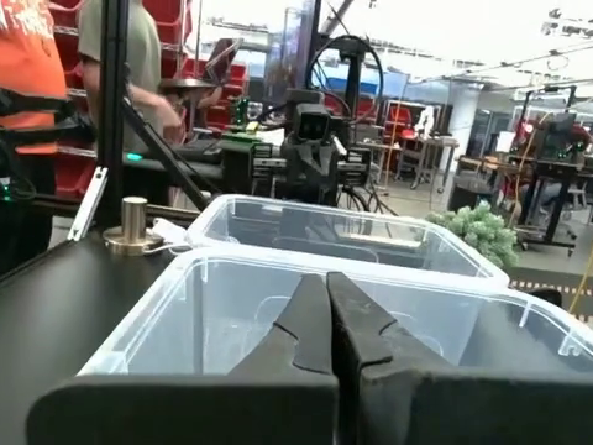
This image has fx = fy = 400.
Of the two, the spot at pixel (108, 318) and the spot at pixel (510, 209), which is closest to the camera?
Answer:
the spot at pixel (108, 318)
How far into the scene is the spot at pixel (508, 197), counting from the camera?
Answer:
approx. 16.3 feet
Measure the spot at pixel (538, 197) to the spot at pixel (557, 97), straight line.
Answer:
approx. 3.9 feet
